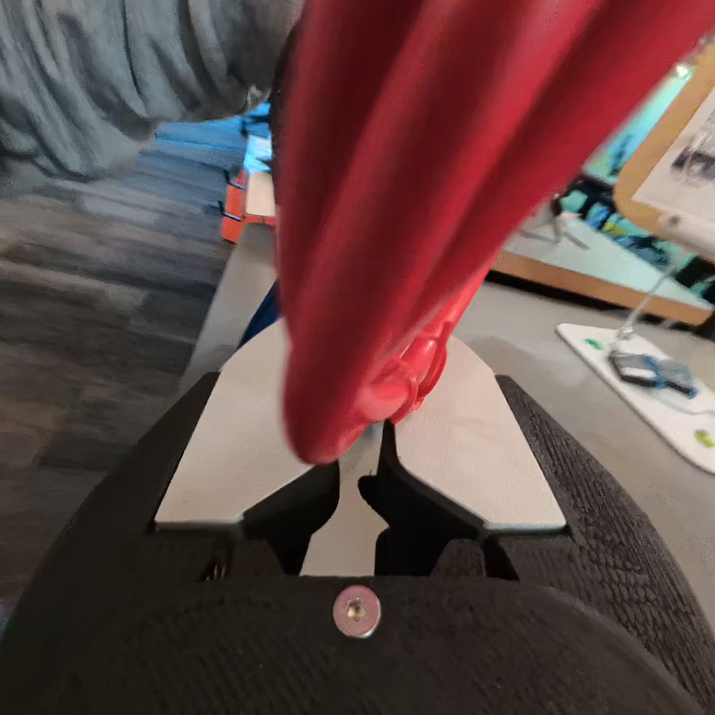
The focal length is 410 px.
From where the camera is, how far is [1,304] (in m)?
1.219

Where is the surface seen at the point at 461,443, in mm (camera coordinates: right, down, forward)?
(20, 16, 78)

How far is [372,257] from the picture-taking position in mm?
43

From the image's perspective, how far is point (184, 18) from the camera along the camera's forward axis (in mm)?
194

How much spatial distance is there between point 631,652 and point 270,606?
4.3 cm

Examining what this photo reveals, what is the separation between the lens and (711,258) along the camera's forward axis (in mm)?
391

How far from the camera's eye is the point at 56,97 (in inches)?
8.41

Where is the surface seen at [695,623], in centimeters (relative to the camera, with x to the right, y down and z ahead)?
(4.4, 3.4, 5.4)

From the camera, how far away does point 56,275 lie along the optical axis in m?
1.386

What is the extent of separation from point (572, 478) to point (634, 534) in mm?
11

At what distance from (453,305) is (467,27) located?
4.9 centimetres

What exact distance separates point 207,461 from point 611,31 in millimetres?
80

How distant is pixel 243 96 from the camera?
0.219 meters

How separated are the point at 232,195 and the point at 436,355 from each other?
80.41 inches

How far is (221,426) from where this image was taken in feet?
0.269

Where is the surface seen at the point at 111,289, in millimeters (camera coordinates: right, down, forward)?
(-866, -246, 1417)

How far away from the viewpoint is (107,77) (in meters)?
0.205
